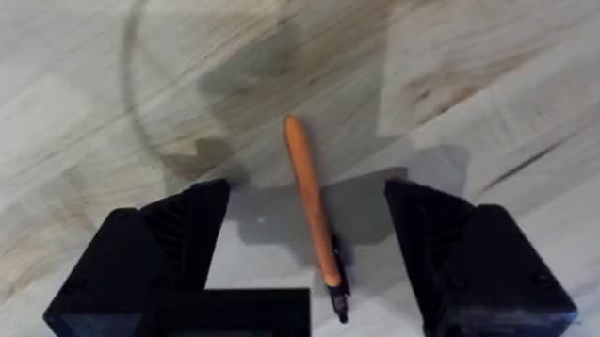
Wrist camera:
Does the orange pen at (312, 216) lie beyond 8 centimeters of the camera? Yes
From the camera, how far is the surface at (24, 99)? Around 18.6 centimeters
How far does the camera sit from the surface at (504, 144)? Around 20.7 centimeters
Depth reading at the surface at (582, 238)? Around 23.2 centimeters
